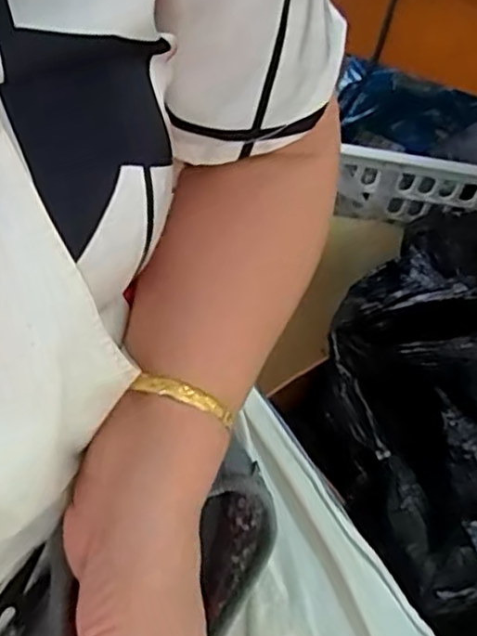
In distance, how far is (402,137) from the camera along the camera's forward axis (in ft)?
2.825

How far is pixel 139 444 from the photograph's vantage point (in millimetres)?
305

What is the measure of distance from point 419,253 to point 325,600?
0.463 metres

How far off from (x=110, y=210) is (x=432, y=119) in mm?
733

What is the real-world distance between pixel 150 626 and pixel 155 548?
0.095 feet

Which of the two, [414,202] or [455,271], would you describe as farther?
[414,202]

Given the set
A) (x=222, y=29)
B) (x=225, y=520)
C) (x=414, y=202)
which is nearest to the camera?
(x=222, y=29)

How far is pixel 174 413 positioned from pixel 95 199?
4.77 inches

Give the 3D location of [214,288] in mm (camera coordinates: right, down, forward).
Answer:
(-12, -15, 339)

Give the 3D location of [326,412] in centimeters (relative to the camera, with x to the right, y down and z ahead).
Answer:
(9.4, 10.1, 76.3)

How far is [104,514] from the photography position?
29.7 centimetres

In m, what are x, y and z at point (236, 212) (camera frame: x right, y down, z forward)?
(-0.001, -0.051, 0.337)

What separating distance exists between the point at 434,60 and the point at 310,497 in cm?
36.9

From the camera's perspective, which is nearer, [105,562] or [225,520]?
[105,562]

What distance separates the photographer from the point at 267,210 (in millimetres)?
338

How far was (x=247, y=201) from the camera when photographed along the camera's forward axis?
33.7 centimetres

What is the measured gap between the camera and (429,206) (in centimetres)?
88.9

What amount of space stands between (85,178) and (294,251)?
14.8cm

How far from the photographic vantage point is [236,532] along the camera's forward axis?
0.370m

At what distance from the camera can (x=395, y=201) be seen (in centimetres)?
89.2

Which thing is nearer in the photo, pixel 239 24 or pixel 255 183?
pixel 239 24

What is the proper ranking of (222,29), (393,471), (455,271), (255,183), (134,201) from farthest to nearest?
1. (455,271)
2. (393,471)
3. (255,183)
4. (222,29)
5. (134,201)

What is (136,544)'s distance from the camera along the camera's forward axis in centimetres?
28.7
